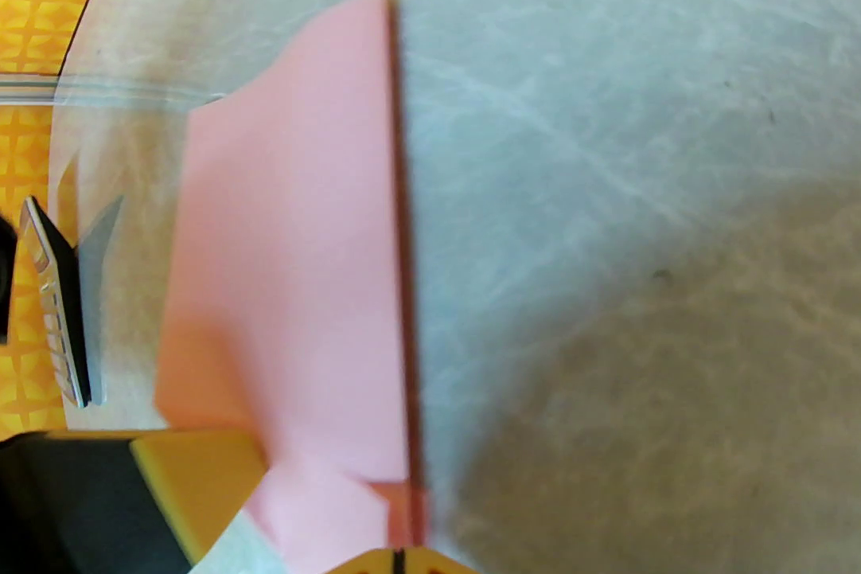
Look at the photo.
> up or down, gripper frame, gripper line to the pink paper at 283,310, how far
Looks like 1.9 cm up.
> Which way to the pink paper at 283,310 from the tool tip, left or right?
Pretty sure it's left.
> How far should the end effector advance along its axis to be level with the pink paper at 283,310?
Around 5.8 cm forward.
